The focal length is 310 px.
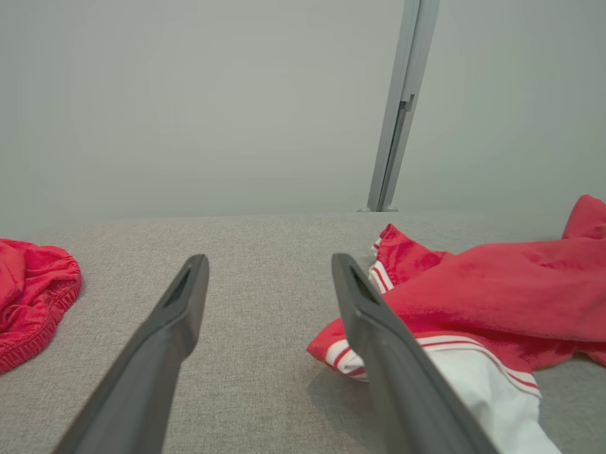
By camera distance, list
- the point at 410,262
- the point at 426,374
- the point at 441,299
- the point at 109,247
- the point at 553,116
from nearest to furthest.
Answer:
the point at 426,374 < the point at 441,299 < the point at 410,262 < the point at 109,247 < the point at 553,116

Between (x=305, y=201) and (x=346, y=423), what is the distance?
1.996 ft

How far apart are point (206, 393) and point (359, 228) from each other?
0.287 m

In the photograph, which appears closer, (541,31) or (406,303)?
(406,303)

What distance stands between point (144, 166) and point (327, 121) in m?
0.416

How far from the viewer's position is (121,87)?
58.7 cm

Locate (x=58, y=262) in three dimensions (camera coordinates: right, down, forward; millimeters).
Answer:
(-236, 34, 276)

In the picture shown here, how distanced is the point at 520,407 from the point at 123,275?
0.342 meters

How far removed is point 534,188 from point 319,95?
24.97 inches

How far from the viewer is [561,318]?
0.220 meters

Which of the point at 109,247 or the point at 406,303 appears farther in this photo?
the point at 109,247

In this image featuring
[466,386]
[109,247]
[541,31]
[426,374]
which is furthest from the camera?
[541,31]

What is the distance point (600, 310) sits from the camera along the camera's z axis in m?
0.239

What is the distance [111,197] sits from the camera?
686mm

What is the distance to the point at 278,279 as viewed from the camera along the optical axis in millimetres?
306

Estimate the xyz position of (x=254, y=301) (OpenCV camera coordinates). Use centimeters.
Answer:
(-4.4, 6.8, 27.4)

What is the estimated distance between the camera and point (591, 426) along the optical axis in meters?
0.197

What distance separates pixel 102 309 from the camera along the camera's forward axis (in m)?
0.256

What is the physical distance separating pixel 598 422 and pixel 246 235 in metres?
0.349

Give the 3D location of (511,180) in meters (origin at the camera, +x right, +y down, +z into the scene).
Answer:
(0.536, -0.119, 0.831)

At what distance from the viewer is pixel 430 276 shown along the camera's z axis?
0.789 feet

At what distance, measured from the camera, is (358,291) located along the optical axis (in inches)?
3.40

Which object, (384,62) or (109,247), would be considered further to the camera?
(384,62)
